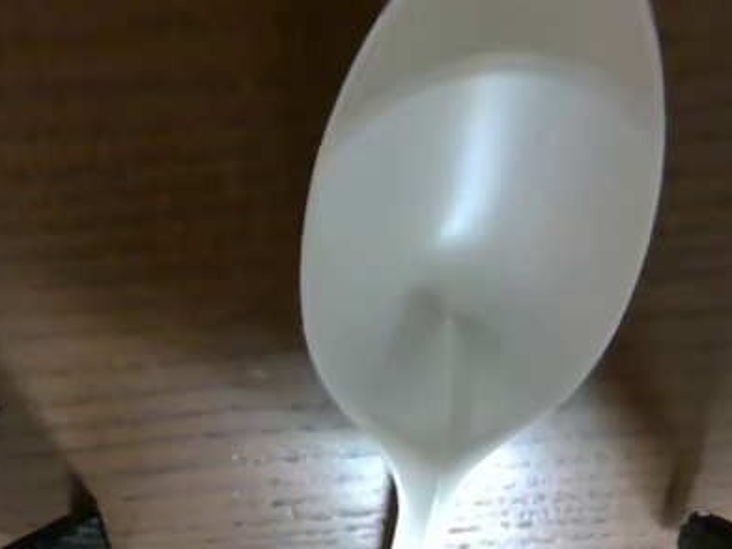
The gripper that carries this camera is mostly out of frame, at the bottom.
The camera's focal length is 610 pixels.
claw alignment to the white spoon near (490, 165): right 1 centimetre, up 6 centimetres
the white spoon near (490, 165) distance from viewpoint: 7 centimetres
